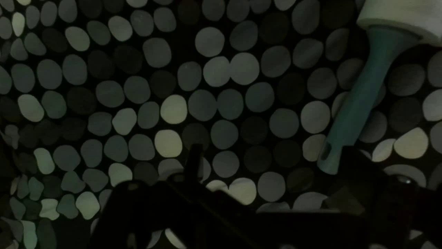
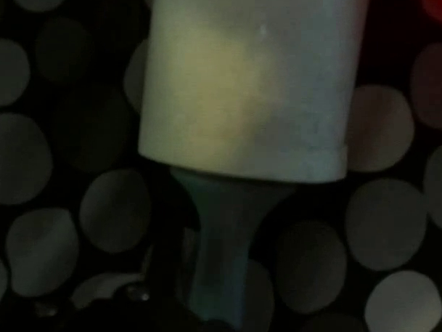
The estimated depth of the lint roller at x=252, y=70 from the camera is 0.134 m.
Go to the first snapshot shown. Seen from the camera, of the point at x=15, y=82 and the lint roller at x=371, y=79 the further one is the point at x=15, y=82.
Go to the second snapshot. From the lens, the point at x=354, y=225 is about 0.178 m away.
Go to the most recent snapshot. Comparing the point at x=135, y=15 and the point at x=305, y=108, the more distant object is the point at x=135, y=15.
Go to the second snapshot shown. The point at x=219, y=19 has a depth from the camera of 0.135 m.
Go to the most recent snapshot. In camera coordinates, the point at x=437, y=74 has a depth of 0.178 m.
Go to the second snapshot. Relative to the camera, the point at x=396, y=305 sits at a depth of 0.180 m.
